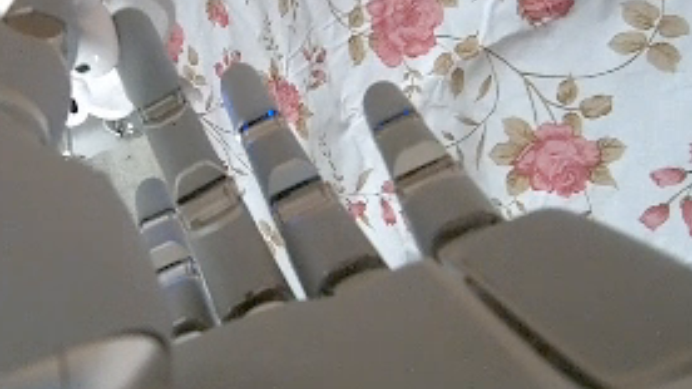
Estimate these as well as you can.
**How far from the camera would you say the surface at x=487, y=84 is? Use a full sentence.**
Along the camera's viewing axis, the surface at x=487, y=84 is 53.7cm out.

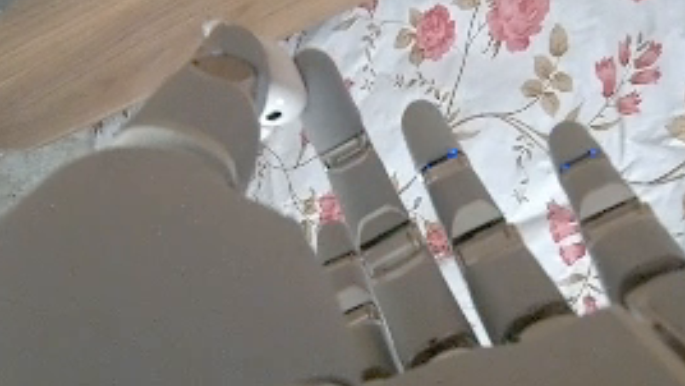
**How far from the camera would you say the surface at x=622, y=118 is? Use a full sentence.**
Along the camera's viewing axis, the surface at x=622, y=118 is 46.3cm out.

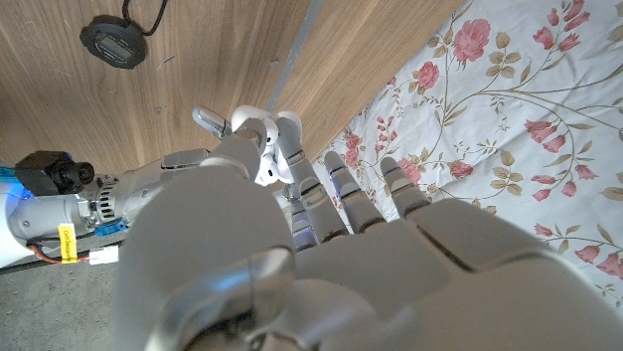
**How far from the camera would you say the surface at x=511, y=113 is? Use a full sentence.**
Along the camera's viewing axis, the surface at x=511, y=113 is 37.3cm out.

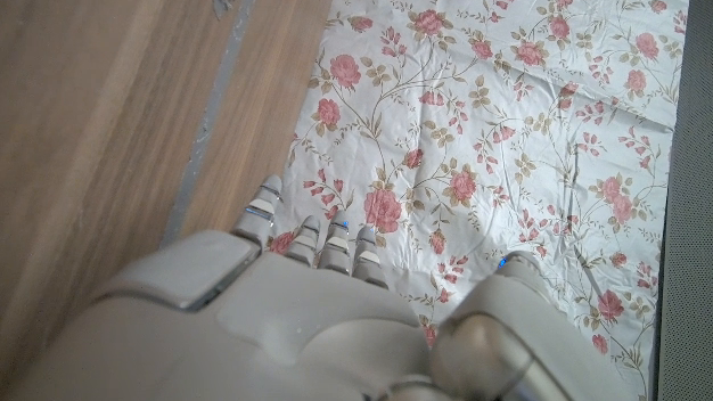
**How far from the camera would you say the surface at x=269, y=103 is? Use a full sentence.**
Along the camera's viewing axis, the surface at x=269, y=103 is 33.1cm out.

